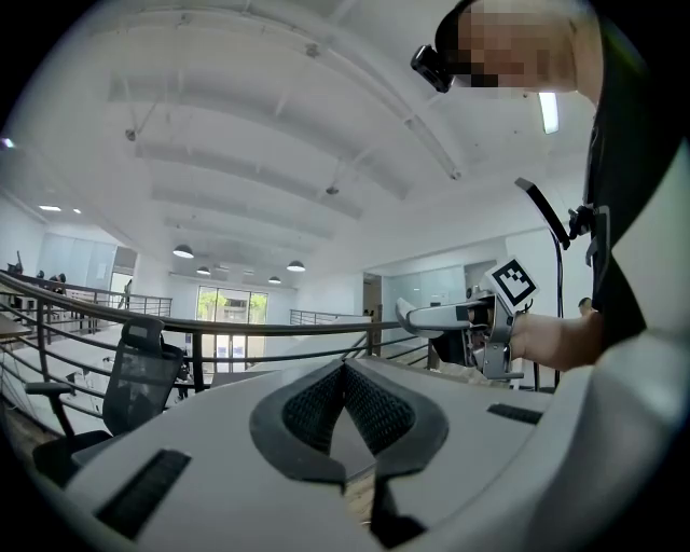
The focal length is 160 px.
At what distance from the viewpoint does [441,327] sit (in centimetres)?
17.5

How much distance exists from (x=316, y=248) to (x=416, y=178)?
4.546m

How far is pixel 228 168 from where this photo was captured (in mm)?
2597

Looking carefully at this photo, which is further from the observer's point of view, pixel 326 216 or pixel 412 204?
pixel 326 216

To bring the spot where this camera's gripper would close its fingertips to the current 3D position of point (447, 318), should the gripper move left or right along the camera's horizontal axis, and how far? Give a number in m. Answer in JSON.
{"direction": "right", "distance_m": 0.115}

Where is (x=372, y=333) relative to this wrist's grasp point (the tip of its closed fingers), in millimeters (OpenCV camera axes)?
(266, 508, 1480)

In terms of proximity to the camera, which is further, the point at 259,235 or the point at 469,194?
the point at 259,235

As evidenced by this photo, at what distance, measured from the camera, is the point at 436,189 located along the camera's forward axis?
2846 mm

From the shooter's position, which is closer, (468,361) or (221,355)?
(468,361)

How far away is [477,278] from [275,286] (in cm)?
765.1

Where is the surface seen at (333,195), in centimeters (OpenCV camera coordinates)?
(-29.0, -206.3, 381.1)

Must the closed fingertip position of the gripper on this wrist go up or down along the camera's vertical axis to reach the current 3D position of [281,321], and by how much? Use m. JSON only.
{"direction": "down", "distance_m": 1.967}

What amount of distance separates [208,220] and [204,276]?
2965mm

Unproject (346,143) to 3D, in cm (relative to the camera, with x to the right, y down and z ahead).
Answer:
(2.2, -227.4, 230.3)

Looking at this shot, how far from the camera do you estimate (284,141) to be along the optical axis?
2.301 metres

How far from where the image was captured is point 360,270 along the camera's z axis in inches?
183.69

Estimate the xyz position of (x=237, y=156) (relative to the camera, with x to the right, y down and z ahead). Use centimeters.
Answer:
(-215.9, -244.3, 247.8)

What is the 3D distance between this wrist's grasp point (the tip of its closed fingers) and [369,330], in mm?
1490

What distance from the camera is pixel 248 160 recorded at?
2605 millimetres

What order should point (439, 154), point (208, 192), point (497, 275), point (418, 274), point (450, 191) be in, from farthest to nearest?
point (418, 274) → point (208, 192) → point (450, 191) → point (439, 154) → point (497, 275)

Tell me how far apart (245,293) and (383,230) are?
20.884ft

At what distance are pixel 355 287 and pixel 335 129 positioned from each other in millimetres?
3907

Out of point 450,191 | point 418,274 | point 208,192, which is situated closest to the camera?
point 450,191

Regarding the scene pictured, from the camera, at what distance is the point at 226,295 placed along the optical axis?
6300 mm

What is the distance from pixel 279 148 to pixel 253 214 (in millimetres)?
2408

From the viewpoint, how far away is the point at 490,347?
0.156 m

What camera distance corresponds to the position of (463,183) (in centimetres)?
238.6
